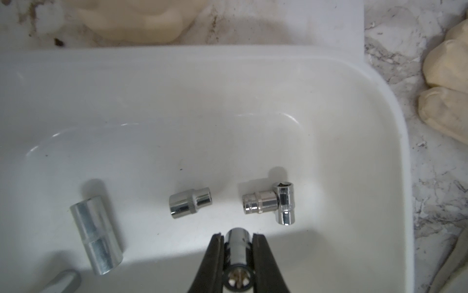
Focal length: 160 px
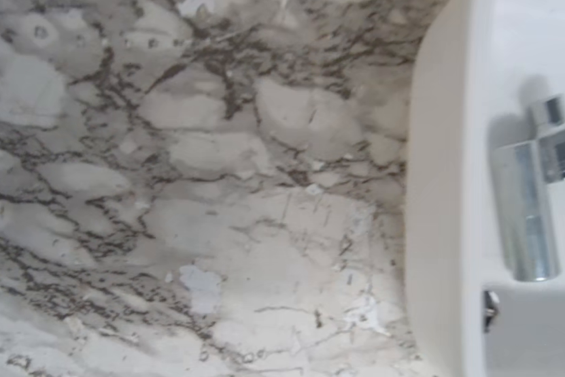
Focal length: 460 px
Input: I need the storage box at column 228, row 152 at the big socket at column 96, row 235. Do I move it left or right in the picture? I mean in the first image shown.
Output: left
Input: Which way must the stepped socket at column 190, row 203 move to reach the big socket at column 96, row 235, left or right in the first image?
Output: left
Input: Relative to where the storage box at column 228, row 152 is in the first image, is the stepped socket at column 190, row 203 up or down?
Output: down
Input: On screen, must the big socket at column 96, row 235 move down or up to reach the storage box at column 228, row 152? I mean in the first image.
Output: up
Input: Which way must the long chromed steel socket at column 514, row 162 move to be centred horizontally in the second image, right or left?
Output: left
